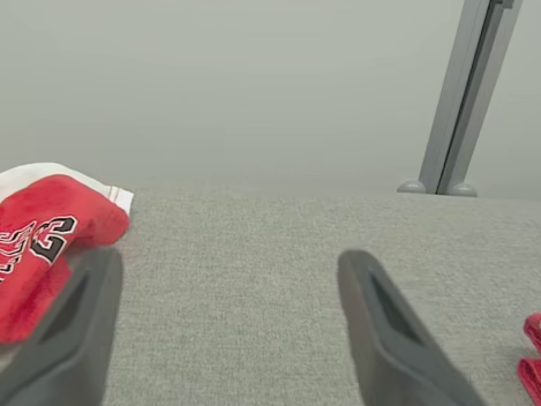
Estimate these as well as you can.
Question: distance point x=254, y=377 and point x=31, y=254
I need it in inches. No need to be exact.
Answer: 5 in.

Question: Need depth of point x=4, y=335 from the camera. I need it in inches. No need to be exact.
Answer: 10 in.

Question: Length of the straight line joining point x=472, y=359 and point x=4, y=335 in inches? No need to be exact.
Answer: 9 in.

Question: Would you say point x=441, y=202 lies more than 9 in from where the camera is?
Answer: Yep.

